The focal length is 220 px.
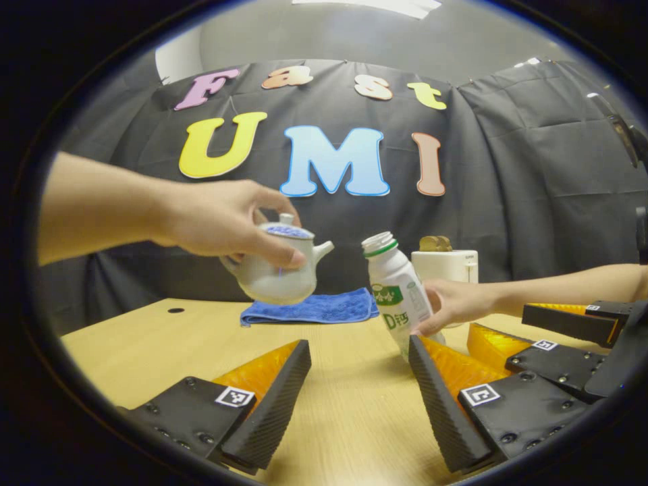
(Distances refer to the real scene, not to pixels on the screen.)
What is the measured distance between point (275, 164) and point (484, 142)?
0.997 meters

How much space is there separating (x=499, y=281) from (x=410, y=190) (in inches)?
23.28

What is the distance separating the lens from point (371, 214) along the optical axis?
736 mm

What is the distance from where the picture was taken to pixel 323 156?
737 mm

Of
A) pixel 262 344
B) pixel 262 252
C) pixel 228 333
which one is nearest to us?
pixel 262 252

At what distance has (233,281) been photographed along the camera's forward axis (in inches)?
27.69

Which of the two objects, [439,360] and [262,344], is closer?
[439,360]

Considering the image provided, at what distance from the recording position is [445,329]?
0.374 m

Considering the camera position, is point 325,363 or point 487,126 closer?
point 325,363

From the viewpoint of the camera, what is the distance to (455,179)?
0.794 meters

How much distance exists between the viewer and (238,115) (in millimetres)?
721

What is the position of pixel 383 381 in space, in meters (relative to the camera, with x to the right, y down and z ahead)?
(0.075, 0.218, 0.233)

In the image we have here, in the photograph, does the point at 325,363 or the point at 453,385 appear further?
the point at 325,363

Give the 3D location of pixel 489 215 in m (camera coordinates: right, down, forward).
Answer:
(0.701, -0.143, 0.724)

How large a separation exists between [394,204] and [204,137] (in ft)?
2.747

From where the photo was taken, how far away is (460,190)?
2.583ft

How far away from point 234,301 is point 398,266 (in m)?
0.672

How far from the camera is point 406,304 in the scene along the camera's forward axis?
20.9 cm

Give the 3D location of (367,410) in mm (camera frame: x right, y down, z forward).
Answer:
(40, 218, 173)

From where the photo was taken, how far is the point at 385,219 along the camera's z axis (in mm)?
740

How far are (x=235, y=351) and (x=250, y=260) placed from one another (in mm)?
284

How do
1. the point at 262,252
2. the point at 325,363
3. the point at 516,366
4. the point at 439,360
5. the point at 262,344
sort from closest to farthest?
the point at 516,366
the point at 439,360
the point at 262,252
the point at 325,363
the point at 262,344

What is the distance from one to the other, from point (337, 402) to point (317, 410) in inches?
1.13
